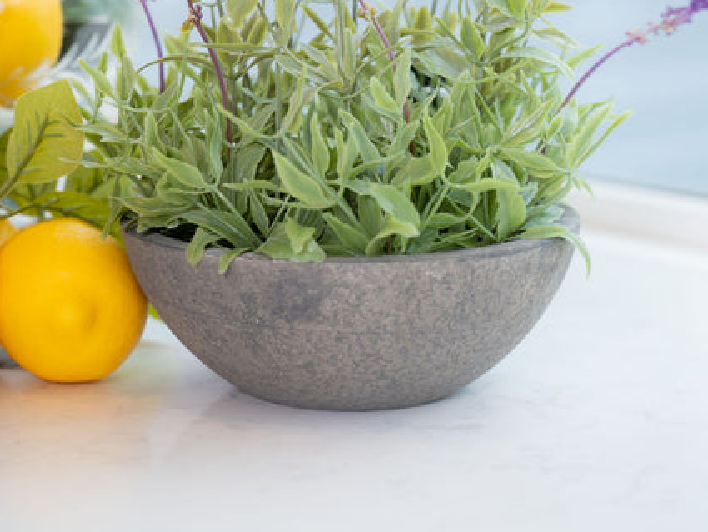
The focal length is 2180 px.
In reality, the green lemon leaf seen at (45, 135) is 3.2 cm wide.
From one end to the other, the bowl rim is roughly 18.4 cm.
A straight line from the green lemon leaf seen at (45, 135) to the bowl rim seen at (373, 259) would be 18.1 cm long.
